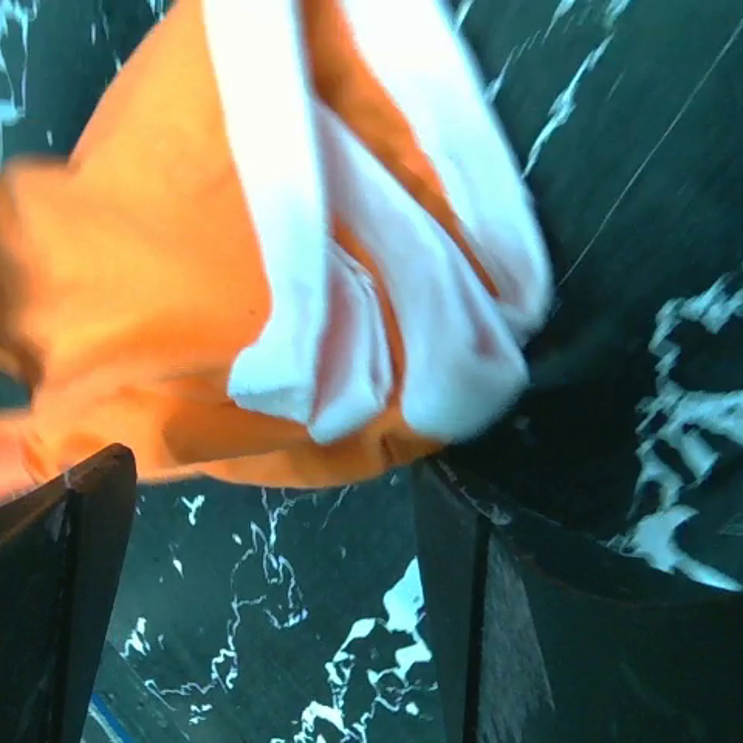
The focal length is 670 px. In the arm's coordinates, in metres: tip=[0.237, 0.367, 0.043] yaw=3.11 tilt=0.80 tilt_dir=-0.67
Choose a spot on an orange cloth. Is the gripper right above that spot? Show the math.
Orange cloth: at (251, 285)
Where the gripper would land: (269, 457)
Gap right in the picture: about -0.006 m
Gap up in the picture: about 0.038 m
Picture right, in the arm's axes = (cos(yaw), sin(yaw)) = (cos(3.11), sin(3.11)) = (-1.000, 0.032)
Picture up, in the arm's axes = (-sin(yaw), cos(yaw)) = (-0.032, -1.000)
Move = gap right * picture right + gap up * picture up = -0.006 * (-1.000, 0.032) + 0.038 * (-0.032, -1.000) = (0.005, -0.038) m
Goal = tip + move = (0.237, 0.367) + (0.005, -0.038) = (0.242, 0.329) m
Length of the move = sqrt(0.005^2 + (-0.038)^2) = 0.038 m
Lined up (within 0.02 m)? 0.038 >= 0.02, so no
